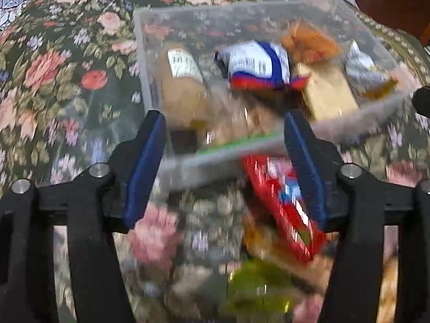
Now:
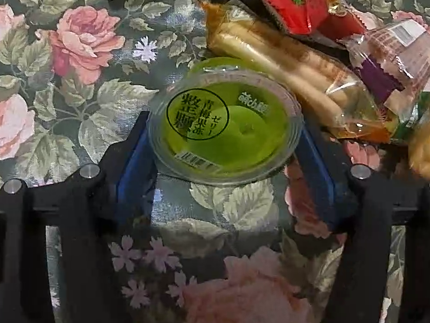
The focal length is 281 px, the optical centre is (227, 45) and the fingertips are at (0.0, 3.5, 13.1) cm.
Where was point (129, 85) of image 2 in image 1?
[193, 267]
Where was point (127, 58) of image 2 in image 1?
[189, 248]
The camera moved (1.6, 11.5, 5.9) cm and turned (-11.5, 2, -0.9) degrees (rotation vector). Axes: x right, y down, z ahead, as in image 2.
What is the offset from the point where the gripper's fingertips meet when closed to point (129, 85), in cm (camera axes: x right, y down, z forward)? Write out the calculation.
Match in image 1: (193, 267)
Lens distortion: too large to triangulate
Depth ≈ 13.7 cm
Right of the camera ≈ -5.0 cm
Down from the camera ≈ 2.1 cm
From the fingertips = (right, down, depth) − fingertips = (-5.0, 2.1, 13.7) − (0.0, 3.5, 13.1) = (-5.0, -1.4, 0.6) cm
If I closed now, would that point be between the fingertips? maybe
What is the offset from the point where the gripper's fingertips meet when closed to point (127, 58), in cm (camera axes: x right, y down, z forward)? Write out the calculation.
Match in image 1: (189, 248)
Lens distortion: too large to triangulate
Depth ≈ 14.6 cm
Right of the camera ≈ -5.4 cm
Down from the camera ≈ 0.7 cm
From the fingertips = (right, down, depth) − fingertips = (-5.4, 0.7, 14.6) − (0.0, 3.5, 13.1) = (-5.4, -2.8, 1.5) cm
If I closed now, would that point be between the fingertips? no
